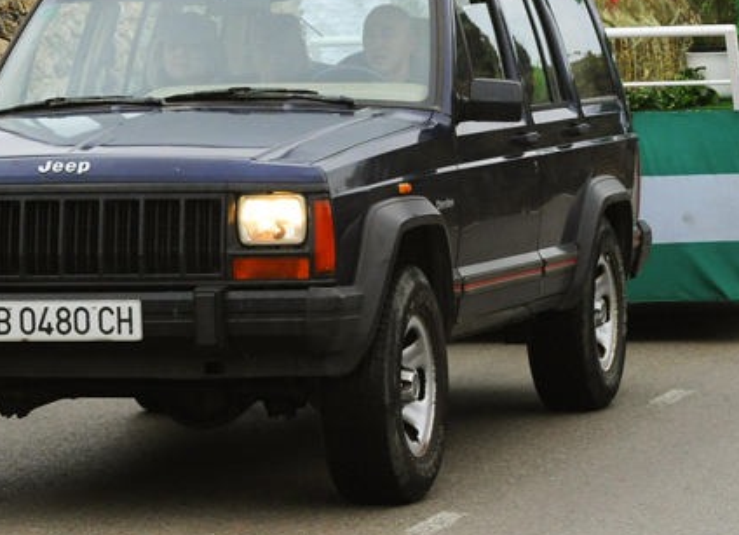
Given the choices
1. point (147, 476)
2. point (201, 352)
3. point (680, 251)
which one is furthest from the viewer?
point (680, 251)

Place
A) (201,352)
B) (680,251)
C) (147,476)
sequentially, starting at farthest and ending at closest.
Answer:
(680,251) > (147,476) > (201,352)

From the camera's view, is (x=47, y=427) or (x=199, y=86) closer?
(x=199, y=86)

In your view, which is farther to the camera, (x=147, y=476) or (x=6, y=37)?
(x=6, y=37)

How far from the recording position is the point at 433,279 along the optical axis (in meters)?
8.04

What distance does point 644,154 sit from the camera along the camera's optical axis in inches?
473

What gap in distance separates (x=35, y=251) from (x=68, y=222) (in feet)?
0.46

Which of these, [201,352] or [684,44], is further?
[684,44]

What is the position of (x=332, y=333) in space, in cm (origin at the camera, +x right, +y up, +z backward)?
(-11, -20, -712)

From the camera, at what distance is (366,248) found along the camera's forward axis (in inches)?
289

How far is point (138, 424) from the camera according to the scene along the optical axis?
9773 mm

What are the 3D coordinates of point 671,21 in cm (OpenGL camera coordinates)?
(174, 141, -1314)

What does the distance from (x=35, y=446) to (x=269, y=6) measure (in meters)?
2.07

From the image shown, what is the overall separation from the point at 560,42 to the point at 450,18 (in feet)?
4.25

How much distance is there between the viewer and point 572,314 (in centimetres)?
944

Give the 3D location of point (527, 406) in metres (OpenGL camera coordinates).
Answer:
(0.68, -0.60, -9.95)

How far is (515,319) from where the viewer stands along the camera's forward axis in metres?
8.83

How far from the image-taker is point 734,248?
1179cm

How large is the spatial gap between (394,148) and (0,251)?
1.33m

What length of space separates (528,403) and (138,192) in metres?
3.25

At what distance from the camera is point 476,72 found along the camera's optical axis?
8650mm

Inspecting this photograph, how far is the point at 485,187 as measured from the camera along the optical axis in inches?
331

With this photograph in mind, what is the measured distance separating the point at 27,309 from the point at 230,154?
0.80m
